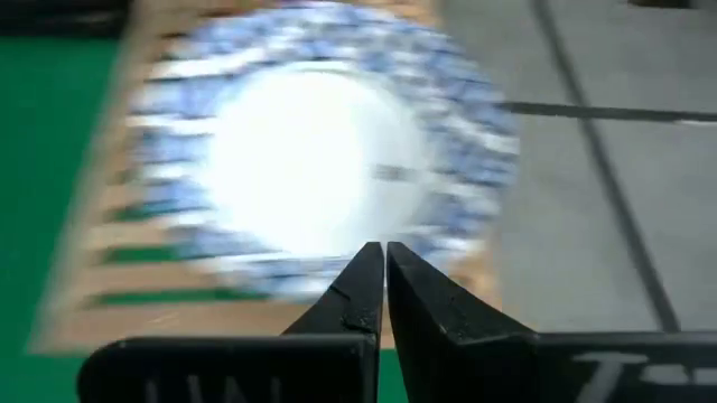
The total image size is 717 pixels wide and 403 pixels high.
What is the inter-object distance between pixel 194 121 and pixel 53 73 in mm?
338

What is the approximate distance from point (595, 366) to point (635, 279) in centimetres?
166.2

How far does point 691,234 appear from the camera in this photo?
56.33 inches

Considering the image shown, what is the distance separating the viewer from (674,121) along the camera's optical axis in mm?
1708

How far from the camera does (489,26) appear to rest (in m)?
1.877

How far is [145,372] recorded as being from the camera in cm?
3.3

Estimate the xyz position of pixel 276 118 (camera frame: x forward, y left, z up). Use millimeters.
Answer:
(257, 55, 58)

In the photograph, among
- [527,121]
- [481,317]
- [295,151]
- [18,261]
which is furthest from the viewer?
[527,121]

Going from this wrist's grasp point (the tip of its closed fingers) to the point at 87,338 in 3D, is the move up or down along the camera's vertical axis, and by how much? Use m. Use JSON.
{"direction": "down", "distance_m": 0.058}

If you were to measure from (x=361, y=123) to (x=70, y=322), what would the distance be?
21.8 cm

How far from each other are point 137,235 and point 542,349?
24.7cm

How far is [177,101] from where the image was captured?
0.233m

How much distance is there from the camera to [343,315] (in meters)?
0.063

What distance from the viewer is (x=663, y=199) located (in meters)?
1.492

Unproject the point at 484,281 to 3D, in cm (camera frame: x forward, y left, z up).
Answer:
(24.6, -8.9, -5.6)

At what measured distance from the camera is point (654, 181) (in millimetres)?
1533

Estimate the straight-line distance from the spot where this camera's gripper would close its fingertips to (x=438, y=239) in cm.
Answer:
13.2

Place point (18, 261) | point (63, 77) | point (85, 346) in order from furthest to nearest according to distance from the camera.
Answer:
point (63, 77), point (18, 261), point (85, 346)

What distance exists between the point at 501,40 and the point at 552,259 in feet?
3.787

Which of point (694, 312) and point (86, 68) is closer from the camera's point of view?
point (86, 68)

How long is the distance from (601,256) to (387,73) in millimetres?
1438

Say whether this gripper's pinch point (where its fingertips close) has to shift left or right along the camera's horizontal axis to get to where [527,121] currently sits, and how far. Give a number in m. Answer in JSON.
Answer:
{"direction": "right", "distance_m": 0.763}

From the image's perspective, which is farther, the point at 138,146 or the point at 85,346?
the point at 138,146

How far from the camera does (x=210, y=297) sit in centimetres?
21.5

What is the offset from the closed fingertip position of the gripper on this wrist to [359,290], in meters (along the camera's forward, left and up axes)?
(-0.036, 0.010, 0.000)

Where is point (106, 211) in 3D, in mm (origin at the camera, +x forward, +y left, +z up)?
(232, 160, -7)

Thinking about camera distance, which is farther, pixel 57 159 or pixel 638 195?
pixel 638 195
